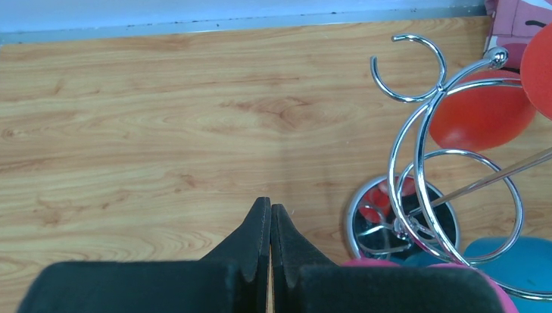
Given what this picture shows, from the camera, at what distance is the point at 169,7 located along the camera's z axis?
510mm

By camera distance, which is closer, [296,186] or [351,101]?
[296,186]

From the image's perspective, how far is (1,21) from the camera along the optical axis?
502 millimetres

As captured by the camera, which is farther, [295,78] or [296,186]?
[295,78]

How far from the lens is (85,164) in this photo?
440 mm

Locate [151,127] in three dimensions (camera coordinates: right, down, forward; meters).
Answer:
(-0.176, -0.040, 0.460)

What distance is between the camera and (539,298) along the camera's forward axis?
238 millimetres

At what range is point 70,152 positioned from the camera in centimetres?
44.4

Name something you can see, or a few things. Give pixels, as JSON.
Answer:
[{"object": "rack", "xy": [401, 227]}]

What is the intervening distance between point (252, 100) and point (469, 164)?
318 millimetres

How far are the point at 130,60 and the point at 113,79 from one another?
0.04 metres

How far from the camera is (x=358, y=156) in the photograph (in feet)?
1.49

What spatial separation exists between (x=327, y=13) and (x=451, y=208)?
1.177 ft

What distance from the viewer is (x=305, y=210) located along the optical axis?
42.8 centimetres

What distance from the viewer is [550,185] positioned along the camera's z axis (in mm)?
448

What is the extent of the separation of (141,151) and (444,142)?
374mm

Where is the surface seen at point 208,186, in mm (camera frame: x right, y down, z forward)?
(-90, 41, 434)
